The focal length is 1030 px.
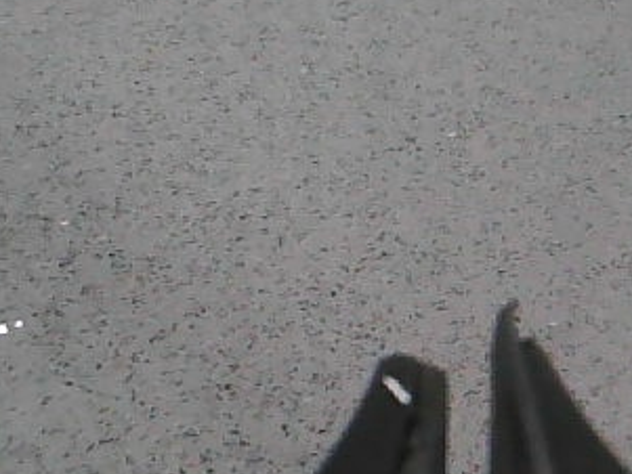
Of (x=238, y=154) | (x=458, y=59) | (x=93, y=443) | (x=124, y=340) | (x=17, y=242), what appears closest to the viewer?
(x=93, y=443)

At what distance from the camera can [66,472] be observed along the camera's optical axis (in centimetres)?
44.2

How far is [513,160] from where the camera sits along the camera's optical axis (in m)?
0.550

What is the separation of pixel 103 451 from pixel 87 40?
0.260 meters

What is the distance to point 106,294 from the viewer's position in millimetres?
495

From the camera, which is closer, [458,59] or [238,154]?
[238,154]

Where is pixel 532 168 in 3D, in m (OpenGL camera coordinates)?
(0.116, 0.036, -0.546)

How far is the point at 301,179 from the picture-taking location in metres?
0.540

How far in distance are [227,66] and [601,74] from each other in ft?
0.718

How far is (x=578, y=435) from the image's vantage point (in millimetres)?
91

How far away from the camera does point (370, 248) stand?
0.512 meters

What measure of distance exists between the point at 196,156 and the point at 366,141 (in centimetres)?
9.0

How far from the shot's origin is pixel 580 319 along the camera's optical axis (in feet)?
1.591

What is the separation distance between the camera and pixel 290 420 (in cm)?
45.4

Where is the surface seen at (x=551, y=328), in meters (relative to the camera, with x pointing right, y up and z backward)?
(0.110, -0.043, -0.482)

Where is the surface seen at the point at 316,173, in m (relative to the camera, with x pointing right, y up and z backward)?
(0.000, 0.033, -0.544)

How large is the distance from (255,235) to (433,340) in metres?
0.104

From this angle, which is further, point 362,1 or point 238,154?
point 362,1

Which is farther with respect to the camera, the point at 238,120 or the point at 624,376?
the point at 238,120

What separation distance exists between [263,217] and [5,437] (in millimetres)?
153

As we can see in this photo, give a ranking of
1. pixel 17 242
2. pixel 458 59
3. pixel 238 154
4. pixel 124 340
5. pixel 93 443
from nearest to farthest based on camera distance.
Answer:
pixel 93 443, pixel 124 340, pixel 17 242, pixel 238 154, pixel 458 59

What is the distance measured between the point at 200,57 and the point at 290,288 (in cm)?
17.2

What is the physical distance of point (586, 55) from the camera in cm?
60.5
